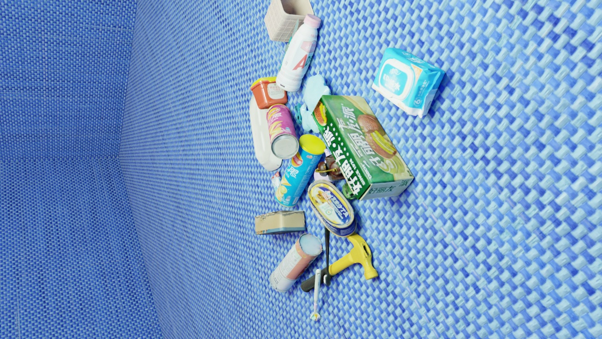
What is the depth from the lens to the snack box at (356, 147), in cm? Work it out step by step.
Edges: (328, 95), (389, 196)
True span across the view ≈ 24.6 cm
Span in pixels = √((389 - 328)² + (196 - 95)²) = 118 px
Focal length ≈ 430 px
Distance from the camera = focal length · true span / span in pixels = 430 · 24.6 / 118 = 89.6 cm
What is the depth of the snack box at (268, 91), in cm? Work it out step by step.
Edges: (255, 99), (286, 92)
True span across the view ≈ 9.1 cm
Span in pixels = √((286 - 255)² + (99 - 92)²) = 32 px
Distance from the camera = focal length · true span / span in pixels = 430 · 9.1 / 32 = 122.3 cm
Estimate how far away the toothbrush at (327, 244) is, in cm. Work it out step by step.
Edges: (327, 228), (326, 285)
True span across the view ≈ 13.9 cm
Span in pixels = √((327 - 326)² + (285 - 228)²) = 57 px
Distance from the camera = focal length · true span / span in pixels = 430 · 13.9 / 57 = 104.9 cm
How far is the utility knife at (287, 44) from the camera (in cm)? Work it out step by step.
Edges: (298, 20), (278, 67)
True span across the view ≈ 13.9 cm
Span in pixels = √((298 - 278)² + (67 - 20)²) = 51 px
Distance from the camera = focal length · true span / span in pixels = 430 · 13.9 / 51 = 117.2 cm
